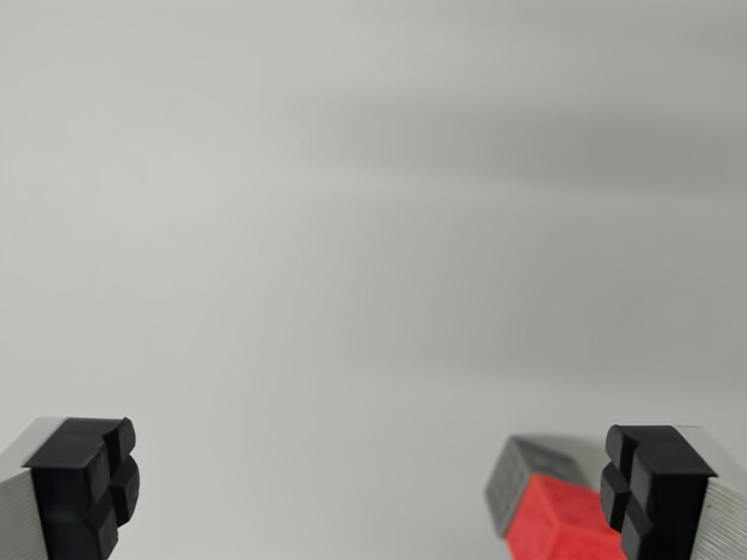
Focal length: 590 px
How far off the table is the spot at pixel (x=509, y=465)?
1.8 centimetres.
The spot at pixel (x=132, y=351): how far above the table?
0.0 centimetres.
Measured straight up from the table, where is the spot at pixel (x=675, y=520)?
33.3 centimetres.
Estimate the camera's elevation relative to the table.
41.3 centimetres.
